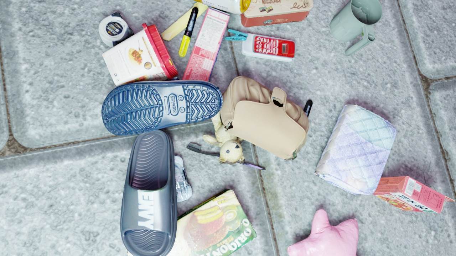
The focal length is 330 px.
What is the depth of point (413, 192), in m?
0.731
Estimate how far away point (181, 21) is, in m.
0.764
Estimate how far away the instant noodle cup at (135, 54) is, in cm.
69.2
